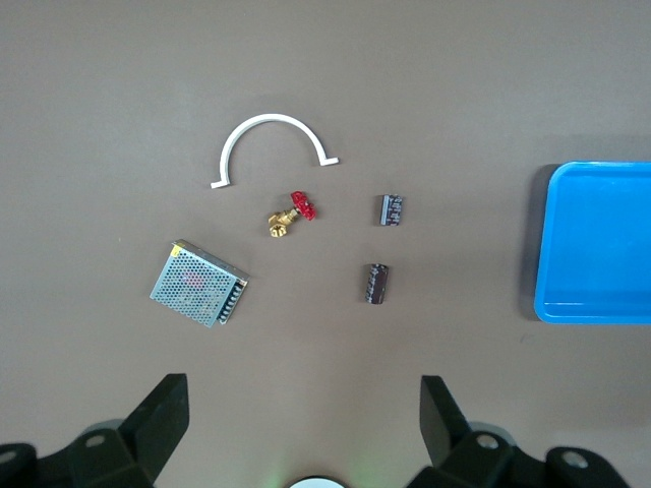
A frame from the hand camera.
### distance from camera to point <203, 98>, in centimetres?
I'd estimate 60.3 centimetres.

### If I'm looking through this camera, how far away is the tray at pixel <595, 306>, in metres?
It's 0.670 metres away.

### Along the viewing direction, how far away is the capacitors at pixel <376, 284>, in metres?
Its depth is about 0.635 metres.

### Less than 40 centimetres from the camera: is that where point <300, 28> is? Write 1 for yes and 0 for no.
0

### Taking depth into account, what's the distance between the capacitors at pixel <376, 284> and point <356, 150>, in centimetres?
Somewhere around 21.4 centimetres.

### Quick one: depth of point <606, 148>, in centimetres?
It's roughly 62.6 centimetres from the lens.

